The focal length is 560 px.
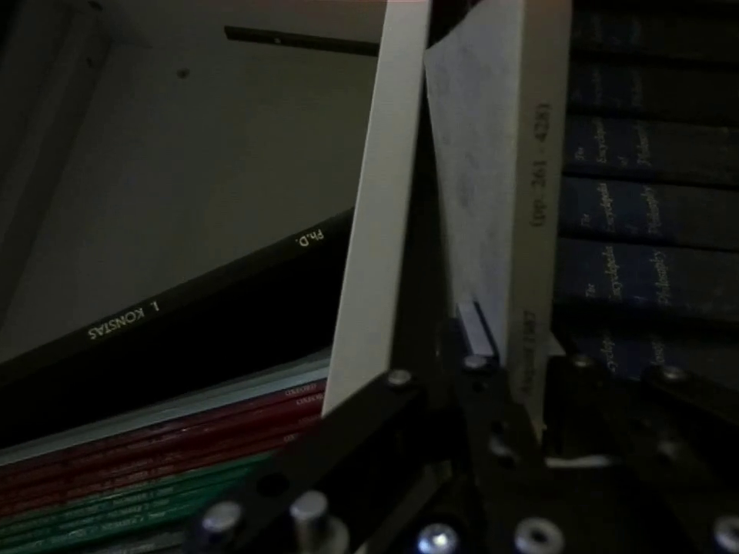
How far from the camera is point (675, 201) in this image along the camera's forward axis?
0.331 metres

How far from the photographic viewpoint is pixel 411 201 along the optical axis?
257 millimetres

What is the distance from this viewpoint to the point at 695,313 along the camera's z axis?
29.8 cm

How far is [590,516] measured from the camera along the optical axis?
7.9 cm

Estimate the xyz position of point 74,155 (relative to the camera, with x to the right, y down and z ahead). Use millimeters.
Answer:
(-328, -136, 654)

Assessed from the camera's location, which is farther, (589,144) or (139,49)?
(139,49)

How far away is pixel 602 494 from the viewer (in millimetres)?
90

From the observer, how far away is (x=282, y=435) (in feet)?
1.105

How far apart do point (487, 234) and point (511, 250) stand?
0.058 ft

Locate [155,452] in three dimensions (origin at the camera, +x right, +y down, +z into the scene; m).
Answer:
(-0.123, 0.102, 0.335)

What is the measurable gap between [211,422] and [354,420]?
9.92 inches

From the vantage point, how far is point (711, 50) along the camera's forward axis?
0.376m

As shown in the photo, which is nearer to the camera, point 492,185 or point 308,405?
point 492,185

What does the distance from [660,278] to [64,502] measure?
1.191 ft

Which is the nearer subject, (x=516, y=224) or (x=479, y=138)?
(x=516, y=224)

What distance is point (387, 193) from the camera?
25.4 cm

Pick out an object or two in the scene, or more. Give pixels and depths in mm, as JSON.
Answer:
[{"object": "thin pale book", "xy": [540, 177], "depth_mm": 118}]

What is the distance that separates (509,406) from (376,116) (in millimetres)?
192
